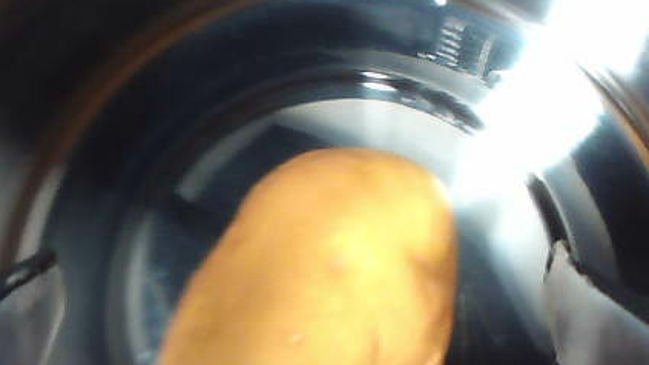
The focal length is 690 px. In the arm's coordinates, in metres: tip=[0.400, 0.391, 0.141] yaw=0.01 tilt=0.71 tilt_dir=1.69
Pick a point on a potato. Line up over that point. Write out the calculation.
Potato: pixel (316, 322)
Going straight down, the gripper lands at: (308, 275)
Gap right in the picture ≈ 0.002 m
Gap up in the picture ≈ -0.009 m
Picture right, in the arm's axes = (cos(yaw), sin(yaw)) = (cos(0.01), sin(0.01)) = (1.000, 0.010)
Picture up, in the arm's axes = (-sin(yaw), cos(yaw)) = (-0.010, 1.000)
Move = gap right × picture right + gap up × picture up = 0.002 × (1.000, 0.010) + (-0.009) × (-0.010, 1.000) = (0.002, -0.009) m
Target = tip + move = (0.400, 0.391) + (0.002, -0.009) = (0.402, 0.382) m
Distance to move = √(0.002² + (-0.009)²) = 0.009 m
Lined up before the move (within 0.02 m)? 0.009 < 0.02, so yes
